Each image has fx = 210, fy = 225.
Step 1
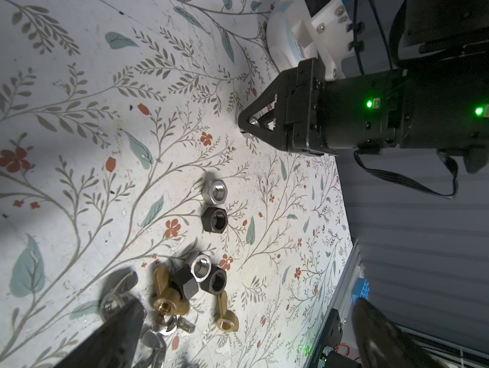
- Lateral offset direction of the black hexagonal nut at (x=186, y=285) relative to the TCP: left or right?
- left
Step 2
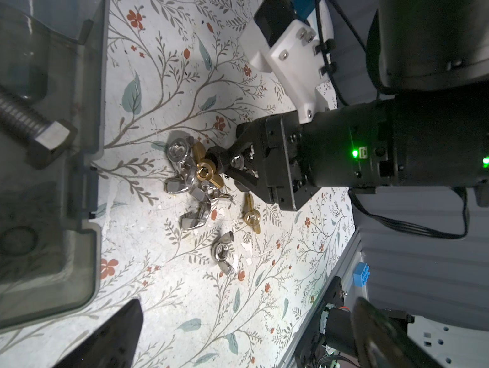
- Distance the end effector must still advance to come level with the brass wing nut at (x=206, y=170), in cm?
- 13.2 centimeters
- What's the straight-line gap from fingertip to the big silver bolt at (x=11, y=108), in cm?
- 15.0 centimeters
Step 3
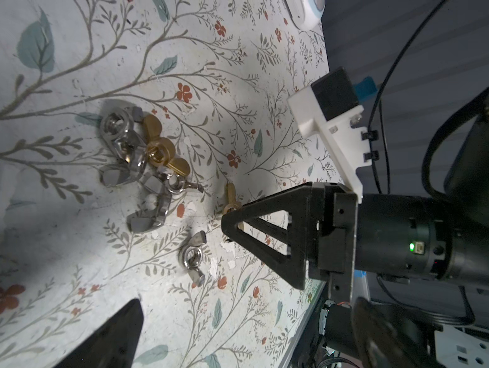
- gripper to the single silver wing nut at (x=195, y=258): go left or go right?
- left
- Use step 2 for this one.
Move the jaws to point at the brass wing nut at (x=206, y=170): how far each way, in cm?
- 3.7 centimeters left, then 1.0 centimeters up
